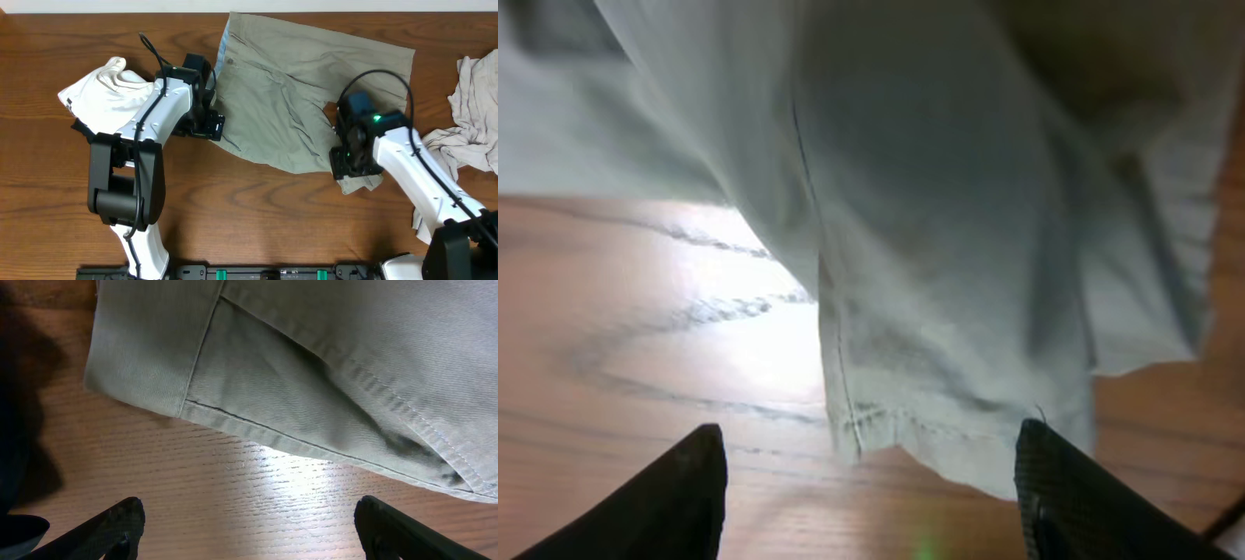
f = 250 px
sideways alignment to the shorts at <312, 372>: 2.7 centimetres to the right
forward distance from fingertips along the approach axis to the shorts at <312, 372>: 3.6 centimetres
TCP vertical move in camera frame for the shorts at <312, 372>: up
